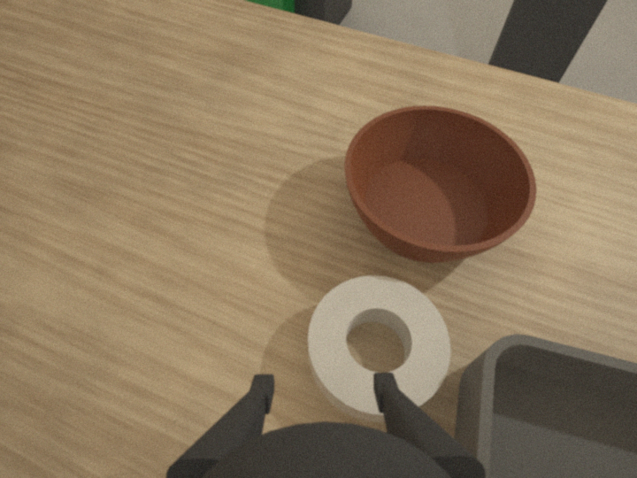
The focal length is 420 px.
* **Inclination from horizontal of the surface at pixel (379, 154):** 67°
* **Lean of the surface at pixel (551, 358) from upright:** 0°
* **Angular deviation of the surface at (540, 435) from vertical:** 90°
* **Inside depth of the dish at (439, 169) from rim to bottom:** 0.032 metres
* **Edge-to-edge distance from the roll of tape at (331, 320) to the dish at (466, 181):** 0.016 metres
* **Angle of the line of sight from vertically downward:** 32°
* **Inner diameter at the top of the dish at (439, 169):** 0.100 metres
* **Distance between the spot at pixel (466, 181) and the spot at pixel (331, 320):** 0.137 metres
